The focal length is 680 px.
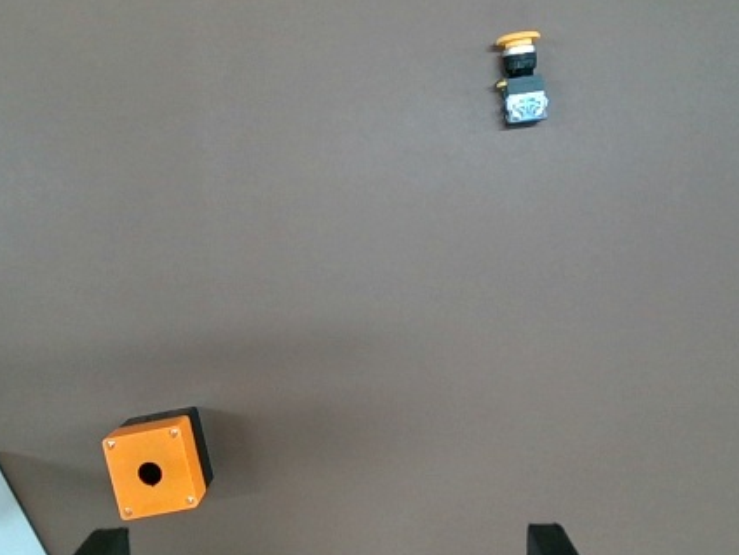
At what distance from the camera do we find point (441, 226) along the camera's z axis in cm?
63.6

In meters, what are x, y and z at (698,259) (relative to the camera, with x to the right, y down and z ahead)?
(0.311, -0.017, 0.635)

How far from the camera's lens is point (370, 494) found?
2.176ft

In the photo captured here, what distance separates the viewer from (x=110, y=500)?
666 millimetres

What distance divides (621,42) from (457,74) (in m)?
0.152

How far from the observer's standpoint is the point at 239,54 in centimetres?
62.3

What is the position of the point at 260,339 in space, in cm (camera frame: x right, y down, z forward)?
(-10.5, 6.0, 64.9)

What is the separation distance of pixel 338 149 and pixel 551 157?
19.8cm

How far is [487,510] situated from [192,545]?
297 mm

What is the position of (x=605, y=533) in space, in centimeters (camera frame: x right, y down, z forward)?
(23.6, 25.5, 66.4)

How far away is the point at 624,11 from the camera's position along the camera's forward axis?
61.3 centimetres

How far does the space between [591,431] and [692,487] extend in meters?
0.118

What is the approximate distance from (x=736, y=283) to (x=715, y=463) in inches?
7.02

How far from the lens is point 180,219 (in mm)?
639

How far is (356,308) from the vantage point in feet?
2.114

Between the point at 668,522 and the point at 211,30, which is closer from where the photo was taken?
the point at 211,30

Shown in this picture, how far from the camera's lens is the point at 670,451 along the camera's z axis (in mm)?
654

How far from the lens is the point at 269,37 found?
2.037 ft

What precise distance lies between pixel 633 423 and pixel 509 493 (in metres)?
0.139
